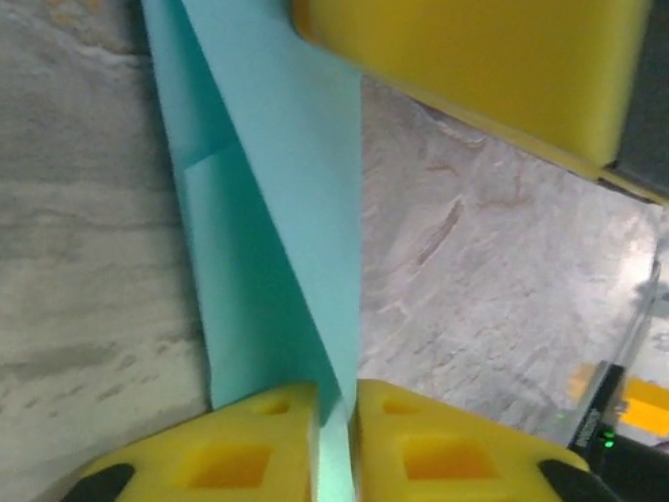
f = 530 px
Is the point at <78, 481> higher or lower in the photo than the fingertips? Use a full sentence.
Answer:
The point at <78, 481> is lower in the photo.
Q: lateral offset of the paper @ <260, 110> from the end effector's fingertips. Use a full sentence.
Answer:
To be in line with the paper @ <260, 110>, the fingertips should slide 1.0 centimetres to the left.
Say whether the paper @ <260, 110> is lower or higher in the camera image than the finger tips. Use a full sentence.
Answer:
The paper @ <260, 110> is higher in the camera image.
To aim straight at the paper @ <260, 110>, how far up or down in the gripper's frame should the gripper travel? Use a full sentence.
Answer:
The tool-frame vertical offset from the gripper line to the paper @ <260, 110> comes out to 5.2 centimetres up.
